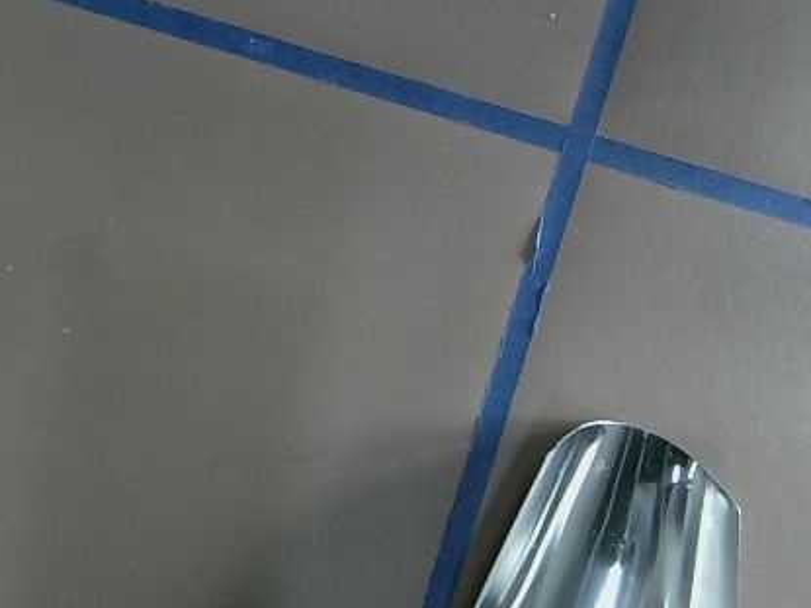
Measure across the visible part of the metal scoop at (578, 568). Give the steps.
Physical span ≈ 8.7 cm
Edge pixels: (491, 568), (737, 568)
Apparent span = 737 − 491 = 246 px
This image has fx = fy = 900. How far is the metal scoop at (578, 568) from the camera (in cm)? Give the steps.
Depth = focal length × physical span / apparent span = 900 × 8.7 / 246 = 31.8 cm
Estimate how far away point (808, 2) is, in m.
0.329
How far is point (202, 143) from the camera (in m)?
0.327
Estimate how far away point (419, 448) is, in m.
0.332
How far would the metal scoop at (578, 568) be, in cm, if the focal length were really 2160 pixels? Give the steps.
Depth = focal length × physical span / apparent span = 2160 × 8.7 / 246 = 76.4 cm
